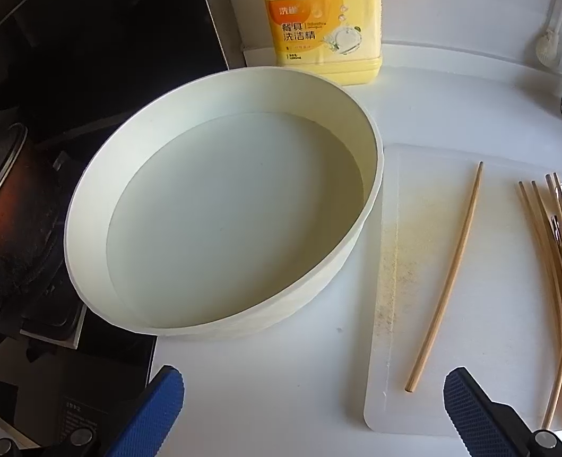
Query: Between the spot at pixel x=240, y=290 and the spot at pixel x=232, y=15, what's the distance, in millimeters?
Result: 399 mm
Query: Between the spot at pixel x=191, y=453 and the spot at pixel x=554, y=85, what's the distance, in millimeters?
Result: 680 mm
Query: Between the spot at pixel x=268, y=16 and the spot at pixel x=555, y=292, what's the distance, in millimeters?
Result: 420 mm
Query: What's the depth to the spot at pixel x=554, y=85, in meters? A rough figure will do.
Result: 0.35 m
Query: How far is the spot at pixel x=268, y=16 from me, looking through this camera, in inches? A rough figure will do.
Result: 13 in
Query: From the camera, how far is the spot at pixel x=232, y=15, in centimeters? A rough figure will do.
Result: 40 cm
